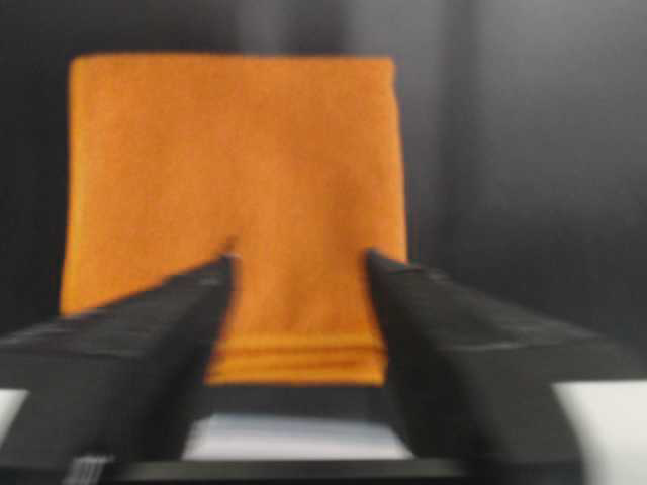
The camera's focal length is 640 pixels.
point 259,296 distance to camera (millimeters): 290
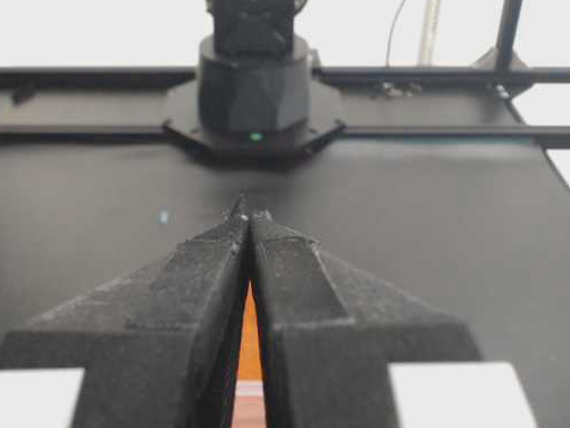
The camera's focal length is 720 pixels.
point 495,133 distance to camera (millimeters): 840
